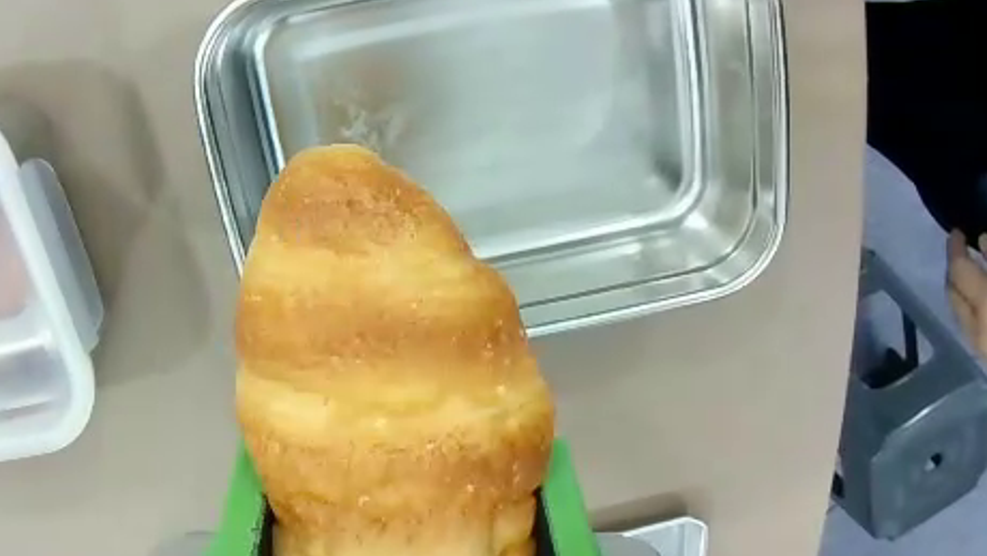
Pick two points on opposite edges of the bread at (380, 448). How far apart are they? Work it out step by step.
True size ~ 4.7 cm
Opposite edges: (259, 469), (553, 419)
Size in the image = sqrt((553 - 259)**2 + (469 - 419)**2) = 298 px
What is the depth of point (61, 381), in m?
0.259
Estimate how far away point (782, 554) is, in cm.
39.0
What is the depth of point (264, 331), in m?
0.115
